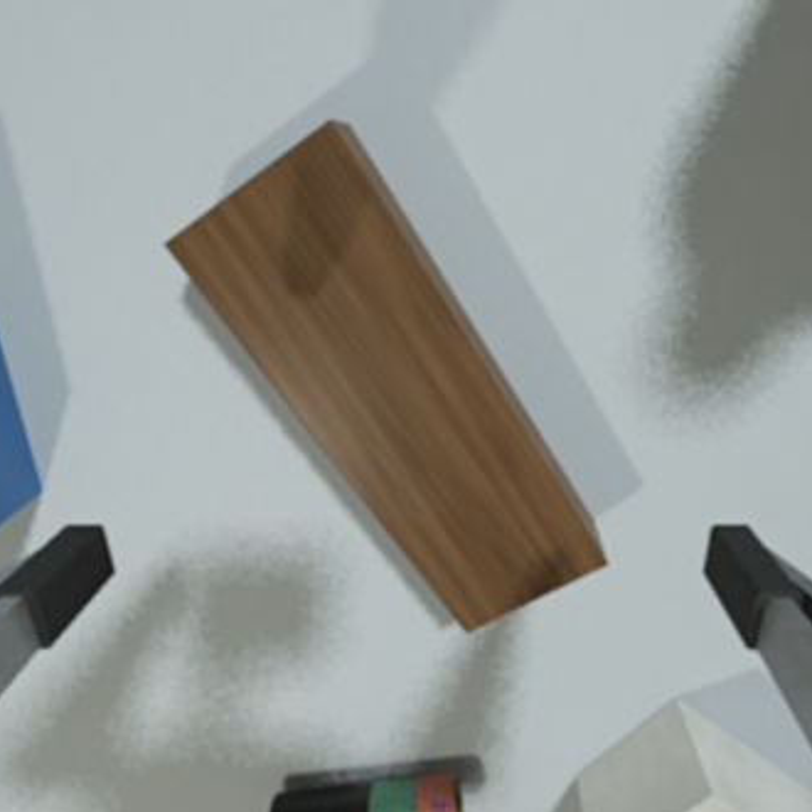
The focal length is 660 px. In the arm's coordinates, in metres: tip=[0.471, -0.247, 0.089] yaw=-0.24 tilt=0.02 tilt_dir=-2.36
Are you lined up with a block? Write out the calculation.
Block: at (390, 375)
Spot straight below the gripper: (429, 422)
Error right in the image ≈ -0.009 m
Error up in the image ≈ 0.012 m
Image right, in the arm's axes = (cos(yaw), sin(yaw)) = (cos(-0.24), sin(-0.24)) = (0.971, -0.238)
Image up, in the arm's axes = (-sin(yaw), cos(yaw)) = (0.238, 0.971)
Move = error right × image right + error up × image up = -0.009 × (0.971, -0.238) + 0.012 × (0.238, 0.971) = (-0.006, 0.014) m
Goal = tip + move = (0.471, -0.247) + (-0.006, 0.014) = (0.465, -0.233) m
Length of the move = √((-0.006)² + 0.014²) = 0.015 m
Lined up (within 0.02 m)? 0.015 < 0.02, so yes
